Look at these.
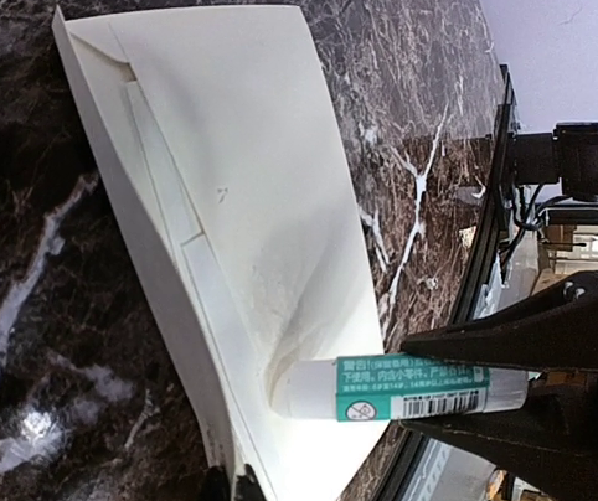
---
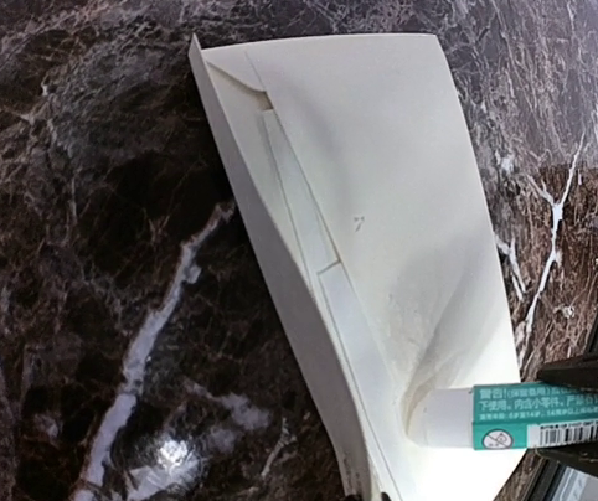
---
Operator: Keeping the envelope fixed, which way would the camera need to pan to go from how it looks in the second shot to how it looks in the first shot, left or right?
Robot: right
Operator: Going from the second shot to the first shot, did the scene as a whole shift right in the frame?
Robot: no
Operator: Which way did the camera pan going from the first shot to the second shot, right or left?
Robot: left
